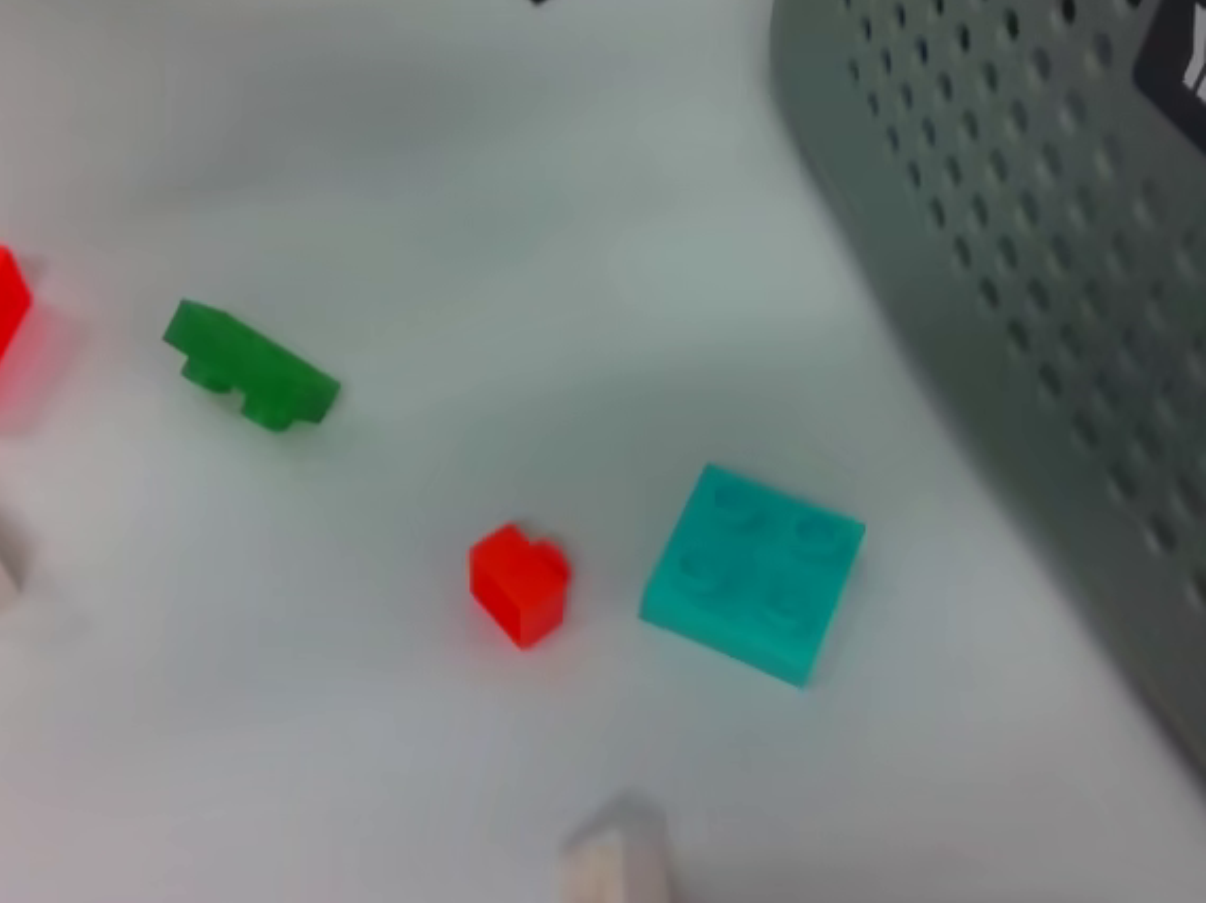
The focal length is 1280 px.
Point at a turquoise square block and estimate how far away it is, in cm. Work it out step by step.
Pixel: (752, 572)
Opposite edges: (670, 541), (837, 607)
Apparent size = √((837 - 670)² + (607 - 541)²) = 180 px
Real size ≈ 3.1 cm
Distance from the camera = focal length · real size / apparent size = 1280 · 3.1 / 180 = 22.0 cm
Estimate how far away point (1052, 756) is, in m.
0.22
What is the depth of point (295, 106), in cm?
31.2
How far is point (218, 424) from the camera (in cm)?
25.6
